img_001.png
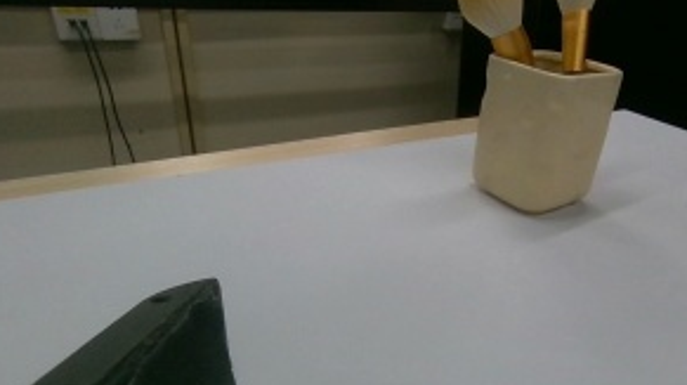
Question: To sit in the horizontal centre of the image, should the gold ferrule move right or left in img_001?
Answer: Left

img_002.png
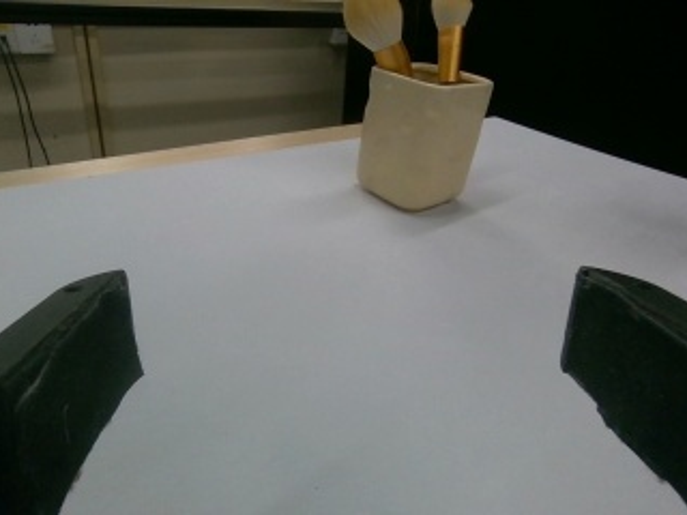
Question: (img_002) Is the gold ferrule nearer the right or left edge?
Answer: Right

